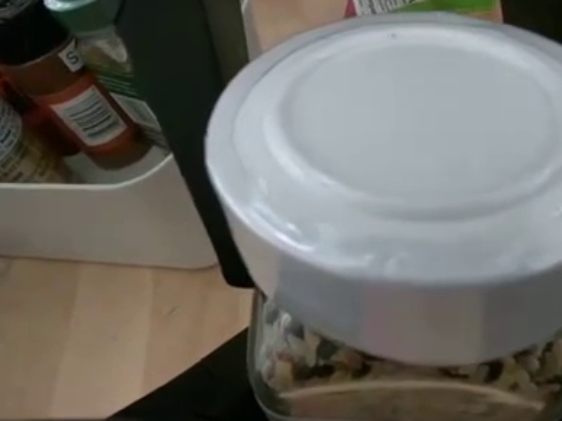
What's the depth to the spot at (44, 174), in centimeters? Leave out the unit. 28.1
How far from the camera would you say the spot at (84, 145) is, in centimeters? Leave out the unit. 29.1
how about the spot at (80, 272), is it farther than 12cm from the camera Yes.
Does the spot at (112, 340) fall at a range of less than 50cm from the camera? Yes.
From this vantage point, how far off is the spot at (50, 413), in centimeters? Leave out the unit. 23.2
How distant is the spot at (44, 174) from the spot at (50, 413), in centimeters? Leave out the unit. 12.6
